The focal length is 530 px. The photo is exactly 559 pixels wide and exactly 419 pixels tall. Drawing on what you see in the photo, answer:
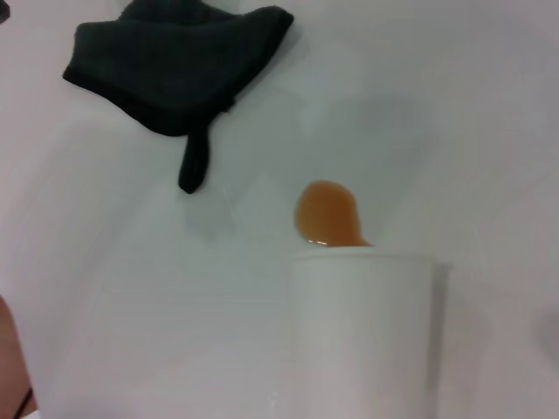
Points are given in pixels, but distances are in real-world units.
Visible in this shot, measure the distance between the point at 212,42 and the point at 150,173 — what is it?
95 mm

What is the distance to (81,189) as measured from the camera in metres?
0.35

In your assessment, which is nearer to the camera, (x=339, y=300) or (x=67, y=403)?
(x=339, y=300)

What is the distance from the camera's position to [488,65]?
0.33m

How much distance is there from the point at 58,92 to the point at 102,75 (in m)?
0.04

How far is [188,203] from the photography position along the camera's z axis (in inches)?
13.24

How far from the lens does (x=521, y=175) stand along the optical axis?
0.30 meters

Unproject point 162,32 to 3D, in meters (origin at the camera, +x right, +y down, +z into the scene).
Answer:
(-0.082, -0.119, 0.355)

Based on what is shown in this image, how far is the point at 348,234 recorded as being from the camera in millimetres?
312

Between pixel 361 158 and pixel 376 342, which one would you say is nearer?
pixel 376 342

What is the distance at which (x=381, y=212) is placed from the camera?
312mm

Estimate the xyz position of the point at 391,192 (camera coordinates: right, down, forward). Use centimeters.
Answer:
(6.3, -1.1, 31.4)

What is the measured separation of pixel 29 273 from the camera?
342 mm

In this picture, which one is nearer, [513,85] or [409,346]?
[409,346]

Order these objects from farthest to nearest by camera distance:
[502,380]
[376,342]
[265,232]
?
[265,232] → [502,380] → [376,342]

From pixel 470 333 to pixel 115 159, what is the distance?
0.802ft

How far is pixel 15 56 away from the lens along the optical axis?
0.39 meters

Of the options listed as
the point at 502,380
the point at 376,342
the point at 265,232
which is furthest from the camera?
the point at 265,232

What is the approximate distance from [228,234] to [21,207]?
0.477 feet

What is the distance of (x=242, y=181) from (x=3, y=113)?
7.33 inches

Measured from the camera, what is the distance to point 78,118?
369 millimetres

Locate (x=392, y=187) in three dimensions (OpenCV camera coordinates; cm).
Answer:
(6.4, -1.4, 31.5)
